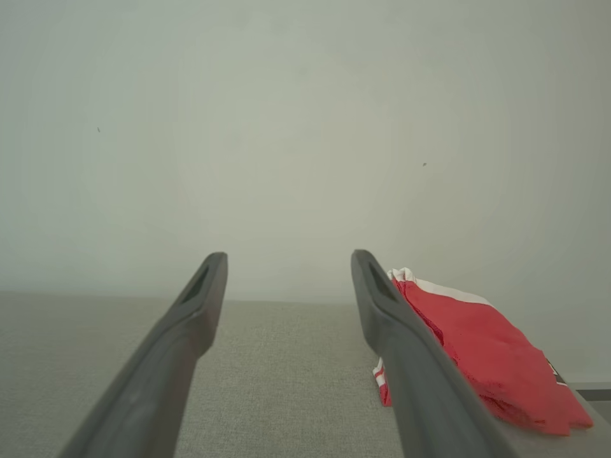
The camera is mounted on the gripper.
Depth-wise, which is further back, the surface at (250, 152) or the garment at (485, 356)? surface at (250, 152)
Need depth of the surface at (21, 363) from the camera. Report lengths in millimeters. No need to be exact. 301
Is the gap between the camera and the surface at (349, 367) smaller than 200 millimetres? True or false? False.
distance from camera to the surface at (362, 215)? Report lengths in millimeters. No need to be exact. 599
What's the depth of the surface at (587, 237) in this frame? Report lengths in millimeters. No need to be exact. 609
